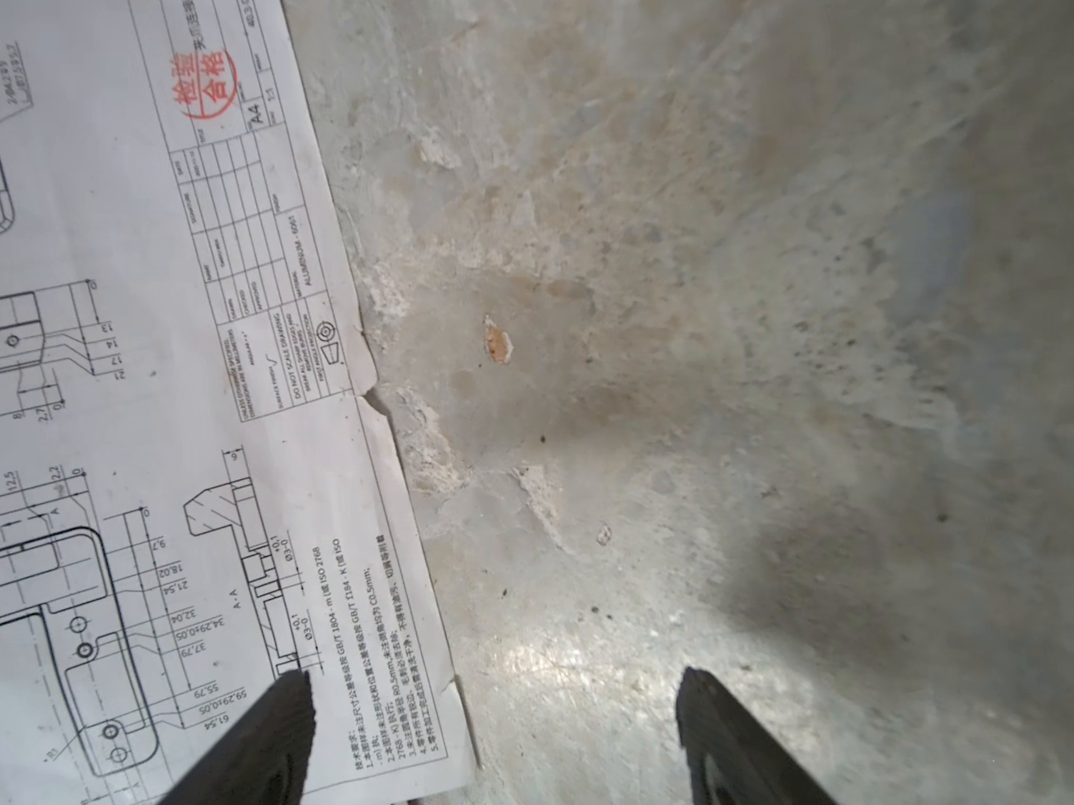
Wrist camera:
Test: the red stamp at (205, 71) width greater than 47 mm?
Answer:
no
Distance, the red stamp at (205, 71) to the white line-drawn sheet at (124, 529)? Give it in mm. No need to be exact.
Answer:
141
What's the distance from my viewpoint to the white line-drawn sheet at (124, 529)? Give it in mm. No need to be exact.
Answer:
157
